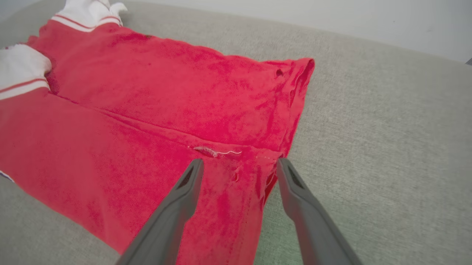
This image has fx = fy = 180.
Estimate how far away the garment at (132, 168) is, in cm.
18.9
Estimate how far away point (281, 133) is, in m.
0.160
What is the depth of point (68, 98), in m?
0.198
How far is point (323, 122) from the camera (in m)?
0.177
